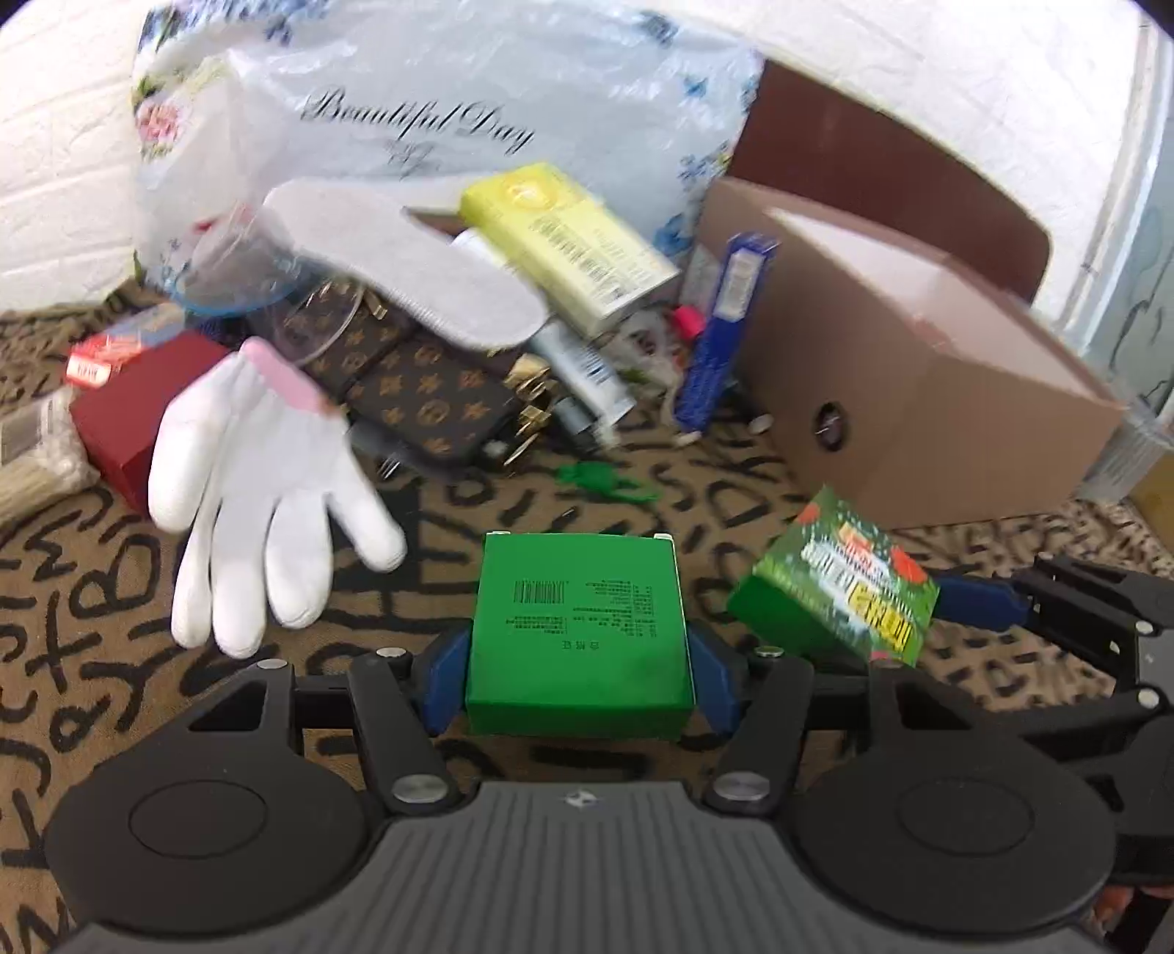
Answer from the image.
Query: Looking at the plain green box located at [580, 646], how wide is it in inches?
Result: 2.2 inches or so.
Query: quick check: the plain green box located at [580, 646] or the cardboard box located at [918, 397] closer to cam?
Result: That's the plain green box.
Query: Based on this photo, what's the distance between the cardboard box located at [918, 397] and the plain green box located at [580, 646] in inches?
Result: It comes to 7.2 inches.
